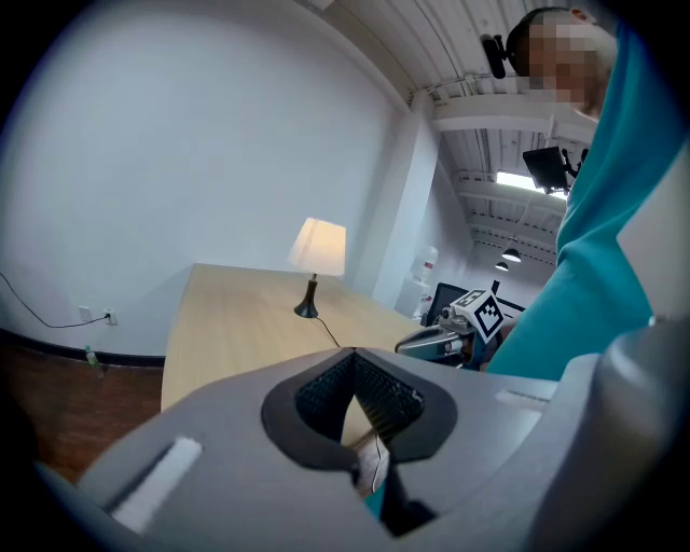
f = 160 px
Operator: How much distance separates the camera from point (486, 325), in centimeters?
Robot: I'd say 22.0 cm.
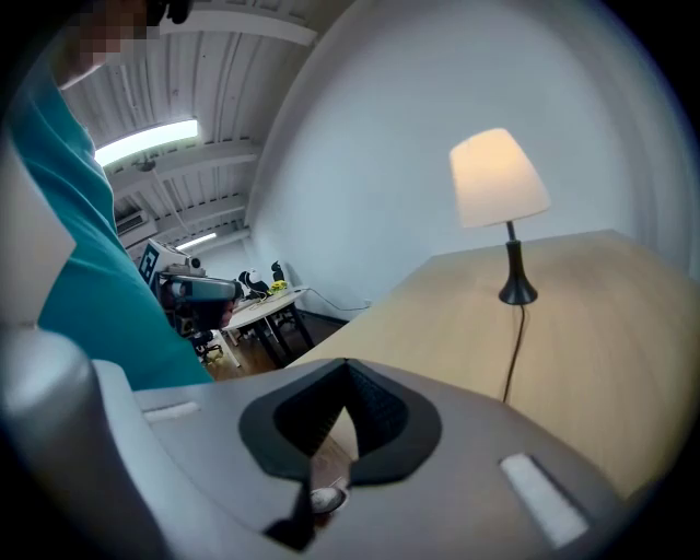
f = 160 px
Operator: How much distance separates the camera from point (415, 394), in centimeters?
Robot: I'd say 6.4 cm.
